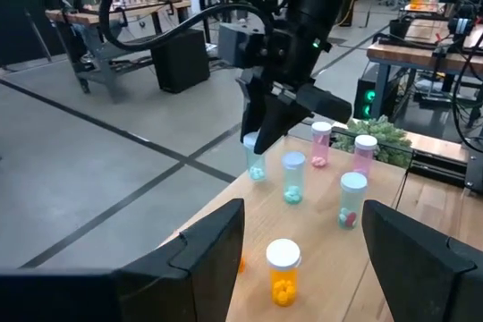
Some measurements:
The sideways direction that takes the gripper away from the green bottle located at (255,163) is right.
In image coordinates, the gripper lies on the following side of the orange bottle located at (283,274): right.
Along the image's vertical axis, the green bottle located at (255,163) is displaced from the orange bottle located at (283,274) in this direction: up.
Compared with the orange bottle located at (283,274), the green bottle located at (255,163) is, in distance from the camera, farther.
